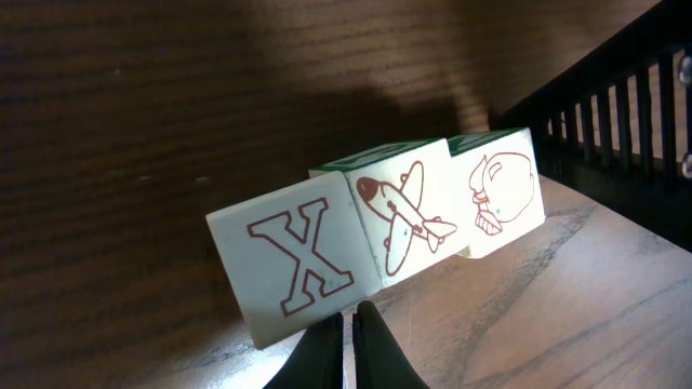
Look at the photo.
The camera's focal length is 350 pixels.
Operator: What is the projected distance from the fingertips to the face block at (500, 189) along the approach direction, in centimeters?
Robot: 1.8 cm
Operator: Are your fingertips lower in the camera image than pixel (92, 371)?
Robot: no
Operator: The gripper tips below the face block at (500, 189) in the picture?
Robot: yes
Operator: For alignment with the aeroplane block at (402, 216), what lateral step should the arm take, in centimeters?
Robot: 1.4 cm right
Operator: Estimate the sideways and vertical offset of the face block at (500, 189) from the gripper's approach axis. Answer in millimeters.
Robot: 43 mm right, 31 mm up
